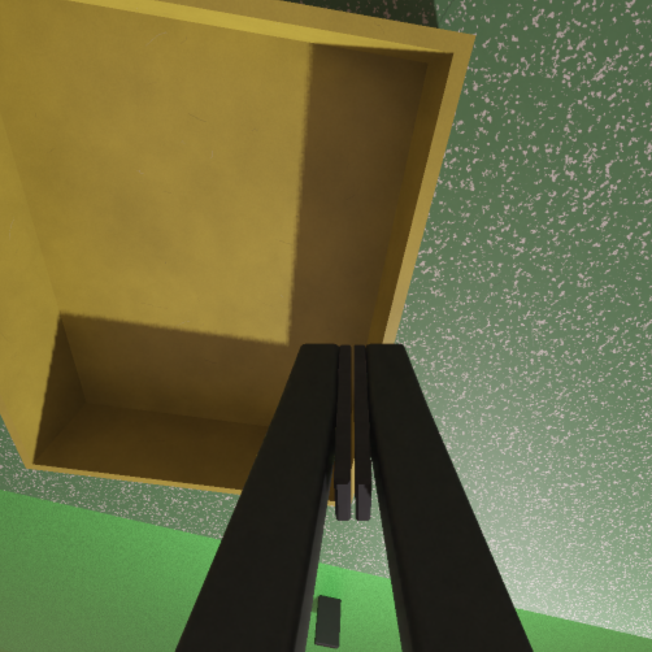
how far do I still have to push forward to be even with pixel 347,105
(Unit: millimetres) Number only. 150
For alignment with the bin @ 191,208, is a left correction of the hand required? yes
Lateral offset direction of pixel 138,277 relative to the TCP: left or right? left
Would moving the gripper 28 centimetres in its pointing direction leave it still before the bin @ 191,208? no
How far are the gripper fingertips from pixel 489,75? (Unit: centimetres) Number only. 17.6
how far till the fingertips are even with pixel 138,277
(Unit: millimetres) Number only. 153
